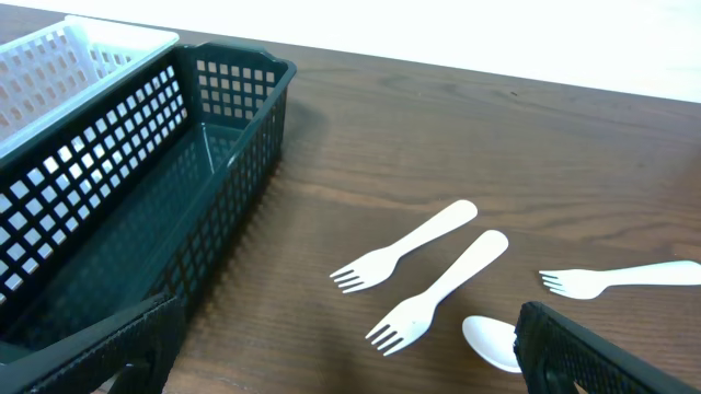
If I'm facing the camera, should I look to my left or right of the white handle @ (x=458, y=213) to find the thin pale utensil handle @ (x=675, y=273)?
Left

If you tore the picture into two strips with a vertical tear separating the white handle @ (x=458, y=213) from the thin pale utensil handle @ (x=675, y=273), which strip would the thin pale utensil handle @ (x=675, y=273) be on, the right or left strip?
Right

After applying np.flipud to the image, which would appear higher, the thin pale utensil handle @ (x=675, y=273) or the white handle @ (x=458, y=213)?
The thin pale utensil handle

